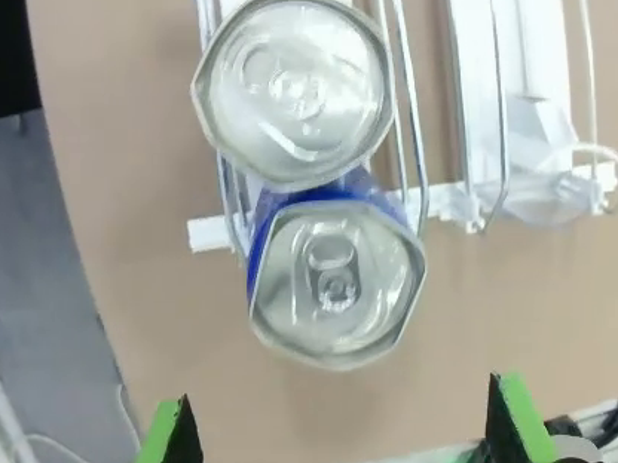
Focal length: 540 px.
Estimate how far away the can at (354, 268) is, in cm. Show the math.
Physical span: about 5.1 cm
Endpoints: (247, 294), (422, 252)
Span in pixels = sqrt((422 - 247)^2 + (294 - 252)^2) = 180 px
Distance = focal length * physical span / span in pixels = 540 * 5.1 / 180 = 15.3 cm
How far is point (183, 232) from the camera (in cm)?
28.5
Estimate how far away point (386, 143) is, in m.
0.274
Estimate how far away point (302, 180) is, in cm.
13.9
